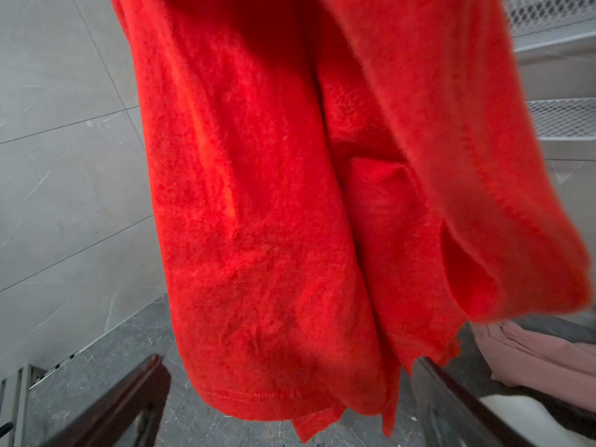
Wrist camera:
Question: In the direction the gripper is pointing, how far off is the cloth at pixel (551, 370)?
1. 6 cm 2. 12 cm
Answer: 2

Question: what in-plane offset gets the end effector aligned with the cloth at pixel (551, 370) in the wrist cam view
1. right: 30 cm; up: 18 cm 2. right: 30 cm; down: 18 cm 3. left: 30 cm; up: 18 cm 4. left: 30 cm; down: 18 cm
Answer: 2

